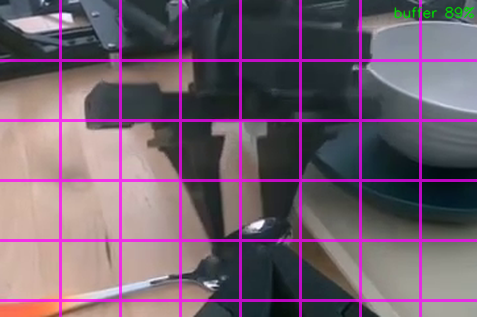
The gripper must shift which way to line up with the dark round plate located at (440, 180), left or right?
Right.
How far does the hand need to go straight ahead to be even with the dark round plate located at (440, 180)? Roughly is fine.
Approx. 205 millimetres.
